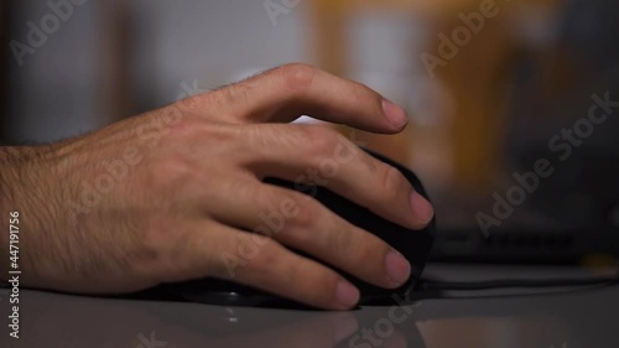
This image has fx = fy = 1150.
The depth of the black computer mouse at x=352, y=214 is 17.5 inches.
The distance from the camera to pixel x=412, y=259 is 17.9 inches.
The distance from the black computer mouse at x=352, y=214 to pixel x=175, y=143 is 2.9 inches.
